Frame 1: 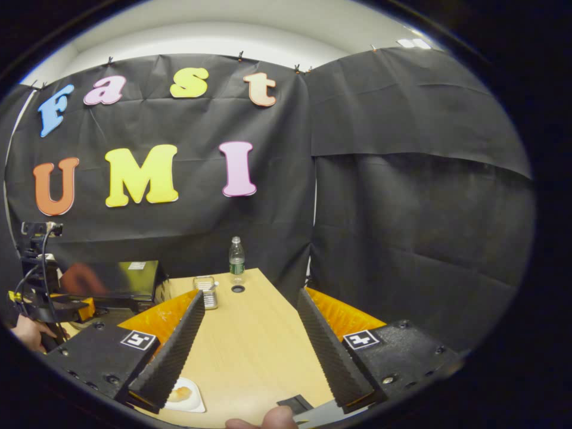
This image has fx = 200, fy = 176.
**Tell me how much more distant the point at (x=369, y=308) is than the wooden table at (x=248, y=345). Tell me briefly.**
About 44.5 cm further away.

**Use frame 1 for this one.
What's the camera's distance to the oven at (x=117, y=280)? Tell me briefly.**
That's 31.4 cm.

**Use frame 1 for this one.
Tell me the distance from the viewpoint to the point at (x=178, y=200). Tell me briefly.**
77.3 cm, roughly.

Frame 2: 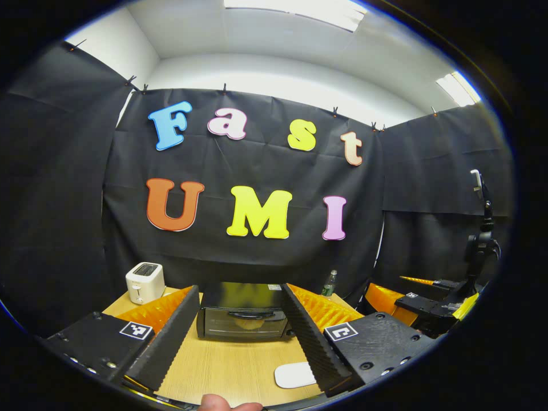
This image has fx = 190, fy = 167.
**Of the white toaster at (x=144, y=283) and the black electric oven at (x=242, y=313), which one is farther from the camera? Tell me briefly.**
The white toaster.

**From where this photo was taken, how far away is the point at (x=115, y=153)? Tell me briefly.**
It's roughly 69.4 cm from the lens.

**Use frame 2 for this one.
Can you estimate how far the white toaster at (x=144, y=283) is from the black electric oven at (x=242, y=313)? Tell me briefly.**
Looks like 41.3 cm.

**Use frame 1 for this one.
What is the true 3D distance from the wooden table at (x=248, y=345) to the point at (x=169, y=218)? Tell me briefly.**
About 68.8 cm.

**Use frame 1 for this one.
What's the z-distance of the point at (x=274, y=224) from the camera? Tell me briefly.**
Estimated at 105.8 cm.

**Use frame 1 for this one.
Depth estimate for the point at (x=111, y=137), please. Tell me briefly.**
About 53.3 cm.

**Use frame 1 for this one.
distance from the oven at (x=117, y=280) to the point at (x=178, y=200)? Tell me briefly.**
Roughly 53.6 cm in a straight line.

